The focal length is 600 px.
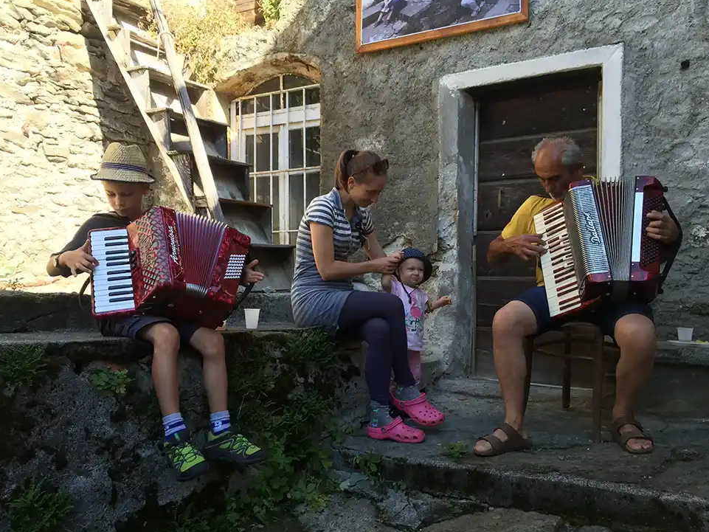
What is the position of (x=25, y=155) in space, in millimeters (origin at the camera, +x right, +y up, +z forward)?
(-2492, 838, 4540)

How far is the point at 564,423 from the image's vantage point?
2859 millimetres

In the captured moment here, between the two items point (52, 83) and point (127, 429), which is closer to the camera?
point (127, 429)

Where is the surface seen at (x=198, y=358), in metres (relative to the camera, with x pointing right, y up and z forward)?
(-0.63, -0.37, 2.41)

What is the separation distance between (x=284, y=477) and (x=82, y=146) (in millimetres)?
3585

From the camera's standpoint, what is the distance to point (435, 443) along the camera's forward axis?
8.48ft

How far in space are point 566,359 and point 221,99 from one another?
3688 millimetres

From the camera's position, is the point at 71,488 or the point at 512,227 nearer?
the point at 71,488

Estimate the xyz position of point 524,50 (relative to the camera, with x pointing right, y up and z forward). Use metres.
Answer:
(1.06, 1.34, 3.74)

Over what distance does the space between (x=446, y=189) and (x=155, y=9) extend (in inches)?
106

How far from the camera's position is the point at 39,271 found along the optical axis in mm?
4592

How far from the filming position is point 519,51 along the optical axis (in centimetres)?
376

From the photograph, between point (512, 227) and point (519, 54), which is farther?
point (519, 54)

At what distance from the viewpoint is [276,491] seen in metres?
2.41

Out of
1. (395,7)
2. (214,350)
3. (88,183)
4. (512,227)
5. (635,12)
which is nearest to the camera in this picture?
(214,350)

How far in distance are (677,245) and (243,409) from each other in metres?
1.90

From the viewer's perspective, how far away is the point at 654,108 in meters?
3.36

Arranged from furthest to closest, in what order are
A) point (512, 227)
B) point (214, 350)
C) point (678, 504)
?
point (512, 227) → point (214, 350) → point (678, 504)

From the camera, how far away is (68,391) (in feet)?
6.70

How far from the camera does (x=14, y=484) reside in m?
1.85

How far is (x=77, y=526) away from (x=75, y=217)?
341 centimetres

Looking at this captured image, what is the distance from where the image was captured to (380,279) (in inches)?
167

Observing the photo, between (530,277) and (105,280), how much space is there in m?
2.67
